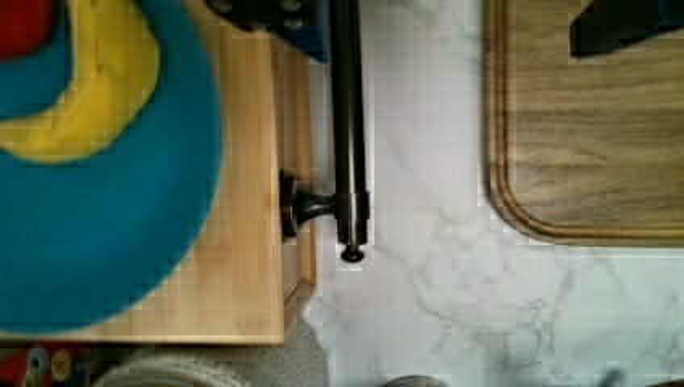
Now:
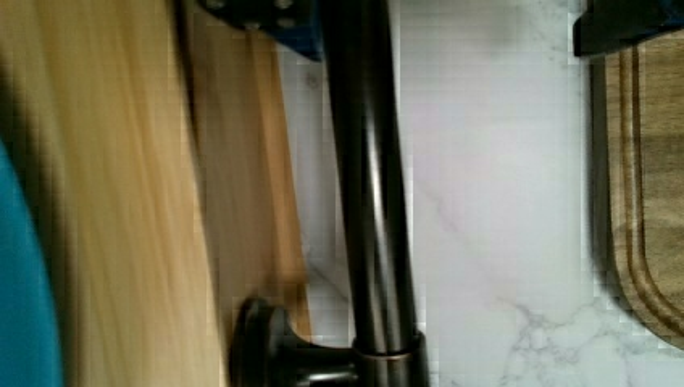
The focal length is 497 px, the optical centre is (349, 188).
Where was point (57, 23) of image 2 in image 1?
[225, 28]
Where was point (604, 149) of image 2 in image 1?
[487, 118]
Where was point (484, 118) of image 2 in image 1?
[423, 98]
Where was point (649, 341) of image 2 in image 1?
[516, 237]
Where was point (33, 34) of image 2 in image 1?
[215, 31]
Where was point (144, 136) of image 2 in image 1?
[254, 73]
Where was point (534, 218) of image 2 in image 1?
[449, 158]
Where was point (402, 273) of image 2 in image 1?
[359, 156]
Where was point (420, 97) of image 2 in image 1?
[387, 84]
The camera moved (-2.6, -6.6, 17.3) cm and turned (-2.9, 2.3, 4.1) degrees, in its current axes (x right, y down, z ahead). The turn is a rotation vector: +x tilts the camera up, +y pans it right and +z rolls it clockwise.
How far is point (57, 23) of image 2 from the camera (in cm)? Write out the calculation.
In image 1: (225, 28)
Lens distortion: small
Corrected for the turn = (225, 28) rotated by (2.9, -2.3, -4.1) degrees = (189, 8)
Disparity in x = 189 - 57 = 132 px
Pixels from centre = 189 - 349 = -160 px
Depth = (focal length * move right - pixels from centre * move ahead) / disparity = (497 * (-2.6) - (-160) * 17.3) / 132 = (-1292.2 - (-2768)) / 132 = 1475.8 / 132 = 11.2 cm
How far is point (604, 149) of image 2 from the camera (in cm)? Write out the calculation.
In image 1: (487, 118)
Lens distortion: small
Corrected for the turn = (487, 118) rotated by (2.9, -2.3, -4.1) degrees = (461, 84)
Disparity in x = 461 - 604 = -143 px
Pixels from centre = 461 - 349 = 112 px
Depth = (focal length * move right - pixels from centre * move ahead) / disparity = (497 * (-2.6) - 112 * 17.3) / (-143) = (-1292.2 - 1937.6) / (-143) = -3229.8 / (-143) = 22.6 cm
